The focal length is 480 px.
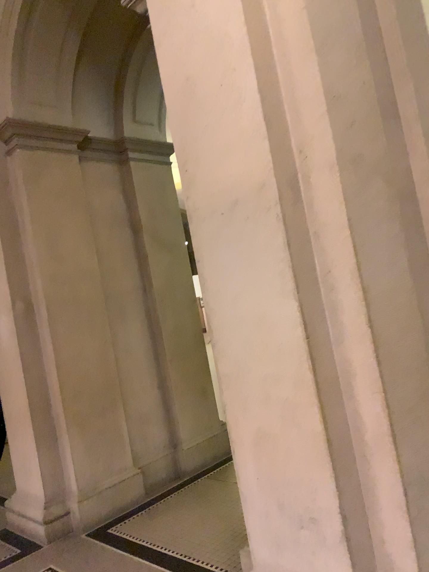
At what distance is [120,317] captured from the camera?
4.29 m

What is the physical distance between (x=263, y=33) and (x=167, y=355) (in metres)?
3.15

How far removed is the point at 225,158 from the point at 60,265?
7.34 ft

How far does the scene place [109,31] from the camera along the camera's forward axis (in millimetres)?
4180

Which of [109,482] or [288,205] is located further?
[109,482]

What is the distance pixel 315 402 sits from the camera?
1.88 metres

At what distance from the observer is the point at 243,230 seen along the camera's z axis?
204 cm

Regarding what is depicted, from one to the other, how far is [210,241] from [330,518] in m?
1.25

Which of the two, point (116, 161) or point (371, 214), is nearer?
point (371, 214)

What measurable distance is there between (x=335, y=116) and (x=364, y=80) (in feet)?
1.44

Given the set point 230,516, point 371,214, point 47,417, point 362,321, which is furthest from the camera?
point 47,417

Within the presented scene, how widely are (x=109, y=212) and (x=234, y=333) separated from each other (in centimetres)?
268

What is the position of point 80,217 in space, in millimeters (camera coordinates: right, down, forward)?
(-1146, -543, 4105)

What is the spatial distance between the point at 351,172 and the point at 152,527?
2.88m

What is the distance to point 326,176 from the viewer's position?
1.96 metres

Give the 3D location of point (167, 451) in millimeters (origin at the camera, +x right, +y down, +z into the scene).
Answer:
(-421, 1575, 4375)

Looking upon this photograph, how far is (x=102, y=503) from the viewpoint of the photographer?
3.76m

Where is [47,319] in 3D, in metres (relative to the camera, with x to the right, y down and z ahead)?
(-1.31, 0.31, 3.74)

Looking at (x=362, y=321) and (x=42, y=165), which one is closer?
(x=362, y=321)

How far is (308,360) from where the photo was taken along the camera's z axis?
1902 millimetres

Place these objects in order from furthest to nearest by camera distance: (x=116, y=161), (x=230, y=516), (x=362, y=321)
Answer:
(x=116, y=161)
(x=230, y=516)
(x=362, y=321)

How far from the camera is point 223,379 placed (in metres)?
2.23

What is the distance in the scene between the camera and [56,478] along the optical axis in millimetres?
3674
